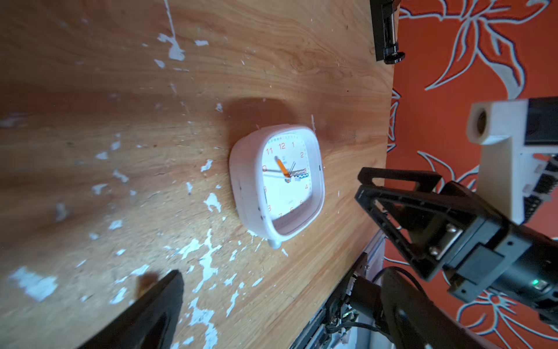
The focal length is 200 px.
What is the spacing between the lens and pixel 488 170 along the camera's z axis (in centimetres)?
18.3

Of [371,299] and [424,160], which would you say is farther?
[424,160]

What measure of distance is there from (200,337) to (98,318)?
0.280ft

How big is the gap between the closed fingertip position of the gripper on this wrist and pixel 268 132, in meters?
0.096

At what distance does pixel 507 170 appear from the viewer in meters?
0.161

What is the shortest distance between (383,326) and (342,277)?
10.4cm

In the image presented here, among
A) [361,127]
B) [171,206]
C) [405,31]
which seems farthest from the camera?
[405,31]

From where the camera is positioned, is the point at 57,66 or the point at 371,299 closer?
the point at 57,66

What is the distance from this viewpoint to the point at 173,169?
135 mm

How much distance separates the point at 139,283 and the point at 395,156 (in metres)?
0.649

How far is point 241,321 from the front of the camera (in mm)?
204

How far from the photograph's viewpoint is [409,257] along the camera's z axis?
0.634 feet

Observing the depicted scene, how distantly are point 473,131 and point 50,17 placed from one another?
30.6 centimetres

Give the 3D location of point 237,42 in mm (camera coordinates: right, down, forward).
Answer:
(-37, -97, 161)

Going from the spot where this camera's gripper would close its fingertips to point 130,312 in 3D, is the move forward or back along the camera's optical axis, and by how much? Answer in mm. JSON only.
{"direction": "back", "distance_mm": 27}

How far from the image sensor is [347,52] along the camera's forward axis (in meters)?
0.302

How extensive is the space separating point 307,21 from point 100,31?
196mm

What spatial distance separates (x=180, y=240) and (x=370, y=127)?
15.86 inches

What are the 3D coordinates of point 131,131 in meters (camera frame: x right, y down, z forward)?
(-0.089, -0.021, 0.116)

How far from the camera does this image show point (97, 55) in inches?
3.97

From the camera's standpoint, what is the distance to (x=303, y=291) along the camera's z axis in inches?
11.58

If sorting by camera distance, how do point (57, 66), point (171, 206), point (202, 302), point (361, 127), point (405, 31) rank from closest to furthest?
point (57, 66) → point (171, 206) → point (202, 302) → point (361, 127) → point (405, 31)

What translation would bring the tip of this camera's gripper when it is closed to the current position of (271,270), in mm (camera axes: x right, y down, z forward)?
(-13, 61, 135)

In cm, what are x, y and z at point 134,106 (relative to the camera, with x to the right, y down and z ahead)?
(-8.7, -3.4, 11.5)

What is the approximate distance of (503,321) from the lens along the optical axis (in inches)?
20.30

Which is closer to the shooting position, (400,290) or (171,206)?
(400,290)

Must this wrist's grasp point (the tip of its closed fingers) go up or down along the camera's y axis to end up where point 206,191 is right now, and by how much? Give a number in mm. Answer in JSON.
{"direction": "up", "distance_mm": 34}
